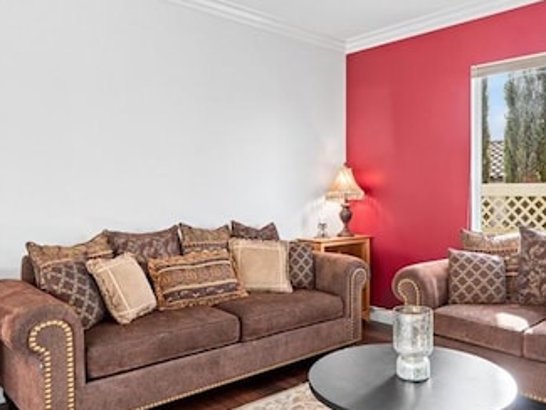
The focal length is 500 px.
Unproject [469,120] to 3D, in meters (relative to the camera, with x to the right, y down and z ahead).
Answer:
(1.63, -0.70, 4.02)

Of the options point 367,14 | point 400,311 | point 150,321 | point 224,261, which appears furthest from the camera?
point 367,14

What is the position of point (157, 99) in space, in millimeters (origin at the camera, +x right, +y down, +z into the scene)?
(-842, -780, 3813)

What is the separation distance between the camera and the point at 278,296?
3518 mm

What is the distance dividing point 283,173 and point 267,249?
104 cm

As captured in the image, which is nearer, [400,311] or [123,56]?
[400,311]

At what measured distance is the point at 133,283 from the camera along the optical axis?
3.09 meters

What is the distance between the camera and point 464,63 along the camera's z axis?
4.03 m

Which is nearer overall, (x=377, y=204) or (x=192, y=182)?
(x=192, y=182)

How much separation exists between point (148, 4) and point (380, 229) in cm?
278

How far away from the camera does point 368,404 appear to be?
73.1 inches

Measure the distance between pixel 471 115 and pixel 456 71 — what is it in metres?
0.40

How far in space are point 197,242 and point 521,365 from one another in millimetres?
2236

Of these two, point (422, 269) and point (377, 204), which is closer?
point (422, 269)

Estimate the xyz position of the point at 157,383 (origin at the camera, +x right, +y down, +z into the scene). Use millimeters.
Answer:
(-610, 960, 2796)

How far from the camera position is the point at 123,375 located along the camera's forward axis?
2.70m

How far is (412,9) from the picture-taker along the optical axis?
4.03 m

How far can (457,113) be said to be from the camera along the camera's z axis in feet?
13.5

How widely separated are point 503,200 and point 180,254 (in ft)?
8.37

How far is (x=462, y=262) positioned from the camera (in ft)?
10.9

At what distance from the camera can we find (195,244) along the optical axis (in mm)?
3673

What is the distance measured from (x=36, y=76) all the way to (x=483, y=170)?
3342 millimetres

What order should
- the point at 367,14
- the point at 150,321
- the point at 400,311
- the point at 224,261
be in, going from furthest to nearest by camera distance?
1. the point at 367,14
2. the point at 224,261
3. the point at 150,321
4. the point at 400,311
